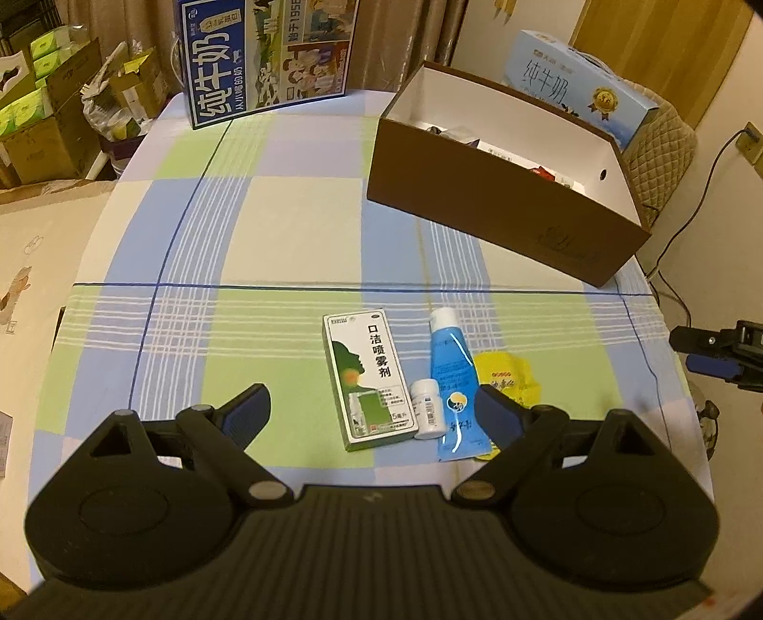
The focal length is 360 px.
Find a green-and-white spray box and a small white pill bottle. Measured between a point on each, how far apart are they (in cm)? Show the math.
Green-and-white spray box: pixel (365, 379), depth ≈ 28.1 cm
Small white pill bottle: pixel (427, 409), depth ≈ 27.9 cm
Gap across the image ≈ 5.7 cm
Depth gap = 28.1 - 27.9 = 0.2 cm
Total distance = sqrt(gap across the image^2 + depth gap^2) = sqrt(5.7^2 + 0.2^2) = 5.7 cm
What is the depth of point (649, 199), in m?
0.74
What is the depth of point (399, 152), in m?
0.36
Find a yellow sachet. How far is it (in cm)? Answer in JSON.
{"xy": [507, 379], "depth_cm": 30.7}
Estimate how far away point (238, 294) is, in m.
0.34
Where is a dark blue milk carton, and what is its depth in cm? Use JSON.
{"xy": [267, 57], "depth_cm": 43.5}
